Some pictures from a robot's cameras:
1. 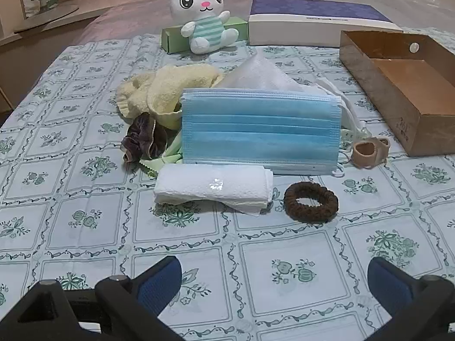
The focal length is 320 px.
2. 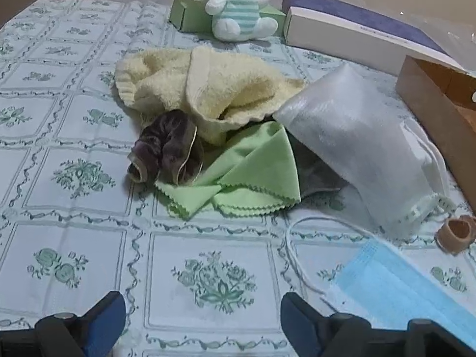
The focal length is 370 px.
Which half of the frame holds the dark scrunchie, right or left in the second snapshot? left
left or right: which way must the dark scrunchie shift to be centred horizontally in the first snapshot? left
